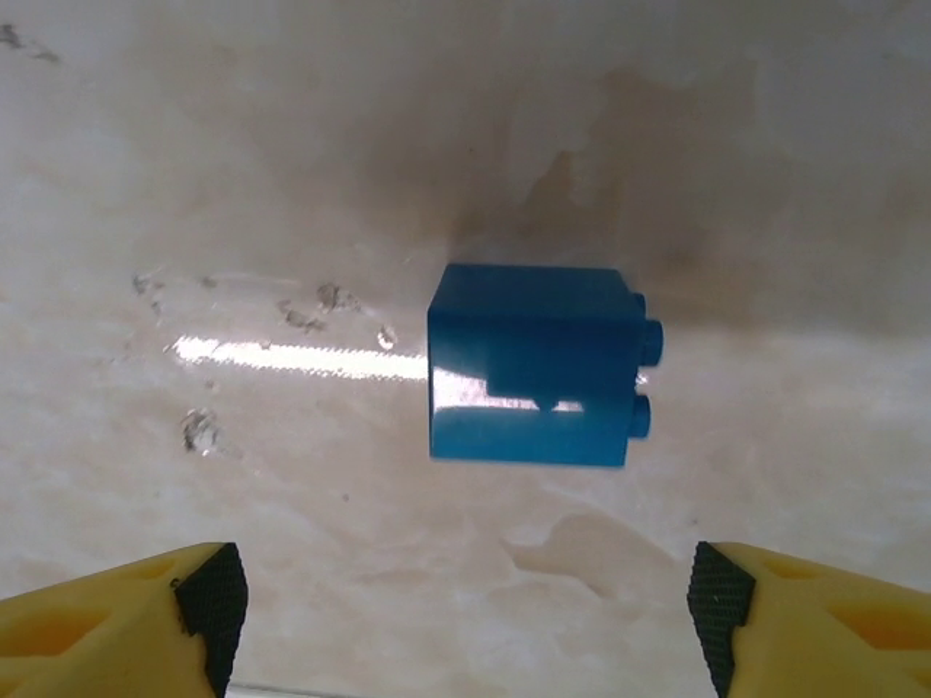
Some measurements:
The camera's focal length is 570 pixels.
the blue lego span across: 1.5 in
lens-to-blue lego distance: 4.0 in
